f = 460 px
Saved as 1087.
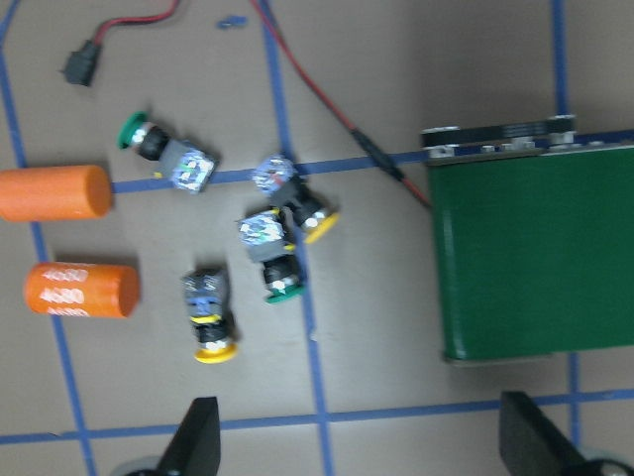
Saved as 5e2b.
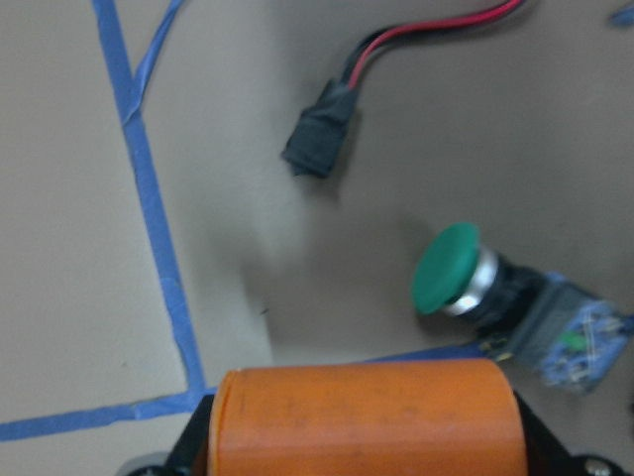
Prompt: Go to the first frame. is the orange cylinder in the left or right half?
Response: left

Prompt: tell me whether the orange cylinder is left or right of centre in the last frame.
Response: right

